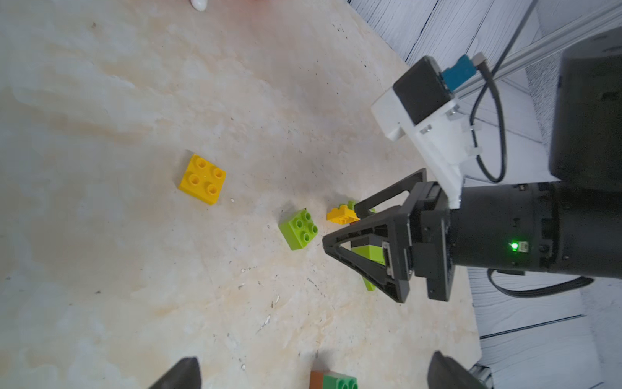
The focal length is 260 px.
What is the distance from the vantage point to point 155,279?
0.187 meters

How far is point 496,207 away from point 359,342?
24.7cm

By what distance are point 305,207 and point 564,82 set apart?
0.215m

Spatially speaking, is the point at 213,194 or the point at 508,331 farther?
the point at 508,331

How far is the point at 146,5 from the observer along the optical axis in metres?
0.239

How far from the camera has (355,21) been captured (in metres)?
0.526

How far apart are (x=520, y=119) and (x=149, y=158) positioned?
31.78 inches

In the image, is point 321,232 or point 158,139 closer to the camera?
point 158,139

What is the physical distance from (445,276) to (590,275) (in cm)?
7.3

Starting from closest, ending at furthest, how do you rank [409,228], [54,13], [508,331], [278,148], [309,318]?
[409,228] → [54,13] → [309,318] → [278,148] → [508,331]

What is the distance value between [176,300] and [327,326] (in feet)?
0.573

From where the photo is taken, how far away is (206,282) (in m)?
0.212

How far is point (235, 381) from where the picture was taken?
0.677ft

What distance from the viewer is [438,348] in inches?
18.28

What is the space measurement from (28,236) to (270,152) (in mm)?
204

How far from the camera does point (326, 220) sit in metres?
0.336

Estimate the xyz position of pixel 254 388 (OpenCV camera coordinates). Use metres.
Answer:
(-0.051, 0.163, 0.215)

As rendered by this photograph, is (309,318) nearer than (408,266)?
No

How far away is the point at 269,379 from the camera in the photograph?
22.7 cm

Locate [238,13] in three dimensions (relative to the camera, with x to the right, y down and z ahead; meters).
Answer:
(-0.084, -0.193, 0.315)

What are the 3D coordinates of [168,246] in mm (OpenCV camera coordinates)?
(-112, 39, 199)

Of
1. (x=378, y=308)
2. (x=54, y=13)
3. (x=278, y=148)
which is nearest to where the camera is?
(x=54, y=13)

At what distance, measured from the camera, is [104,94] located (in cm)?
19.8
